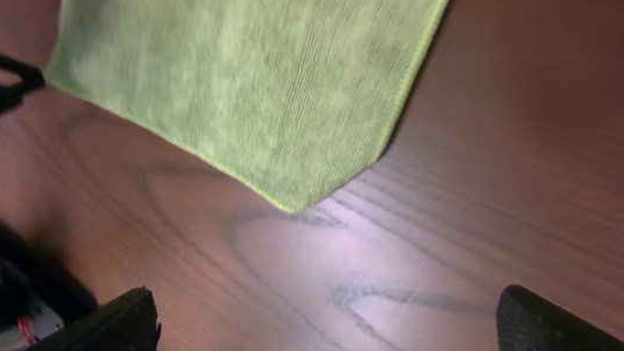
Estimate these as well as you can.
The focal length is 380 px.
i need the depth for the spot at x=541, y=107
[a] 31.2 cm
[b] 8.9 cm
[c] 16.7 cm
c
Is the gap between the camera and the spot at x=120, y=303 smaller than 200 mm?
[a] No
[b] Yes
b
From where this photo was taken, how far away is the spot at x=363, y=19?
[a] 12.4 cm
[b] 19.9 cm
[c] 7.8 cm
b
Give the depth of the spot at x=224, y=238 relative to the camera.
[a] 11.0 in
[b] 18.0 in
a
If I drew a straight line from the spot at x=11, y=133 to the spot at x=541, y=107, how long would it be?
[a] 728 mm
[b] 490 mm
b
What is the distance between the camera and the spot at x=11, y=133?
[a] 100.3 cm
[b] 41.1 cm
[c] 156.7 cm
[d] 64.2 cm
b
